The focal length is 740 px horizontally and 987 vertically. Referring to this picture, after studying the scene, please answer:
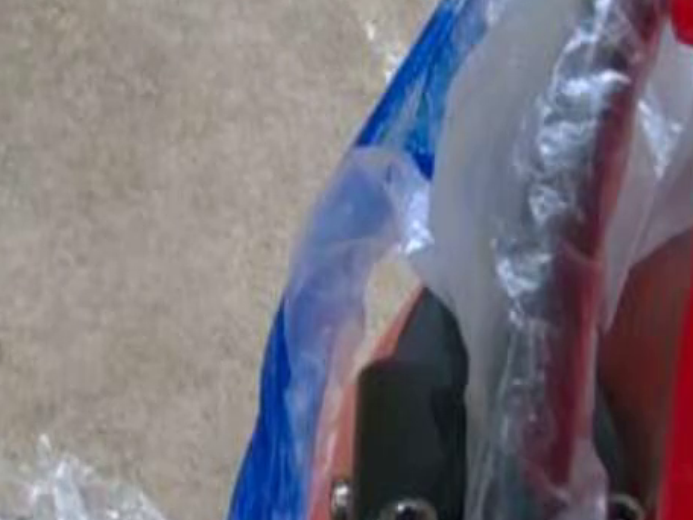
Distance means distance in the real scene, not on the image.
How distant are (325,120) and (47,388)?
0.933 feet

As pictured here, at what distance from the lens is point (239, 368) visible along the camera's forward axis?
0.537 meters

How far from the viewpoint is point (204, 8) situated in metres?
0.663

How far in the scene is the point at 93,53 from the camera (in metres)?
0.608

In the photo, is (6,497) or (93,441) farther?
(93,441)

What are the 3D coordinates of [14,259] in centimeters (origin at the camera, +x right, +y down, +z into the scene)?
(-22.2, 0.1, 52.0)

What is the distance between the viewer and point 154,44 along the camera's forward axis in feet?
2.065

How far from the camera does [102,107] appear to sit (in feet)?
1.941

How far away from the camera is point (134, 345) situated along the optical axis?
521 millimetres

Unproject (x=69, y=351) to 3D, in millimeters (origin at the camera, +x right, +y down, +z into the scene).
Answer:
(-182, 46, 505)

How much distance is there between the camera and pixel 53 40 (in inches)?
23.68

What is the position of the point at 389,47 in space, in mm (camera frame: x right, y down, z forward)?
(43, -148, 714)

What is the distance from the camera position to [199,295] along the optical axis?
55.2cm

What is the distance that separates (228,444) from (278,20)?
307mm

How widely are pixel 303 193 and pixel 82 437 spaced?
22.6cm

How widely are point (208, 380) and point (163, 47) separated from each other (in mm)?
225

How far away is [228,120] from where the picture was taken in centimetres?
62.4

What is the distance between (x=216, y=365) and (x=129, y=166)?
136 millimetres

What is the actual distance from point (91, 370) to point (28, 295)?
5.7 centimetres
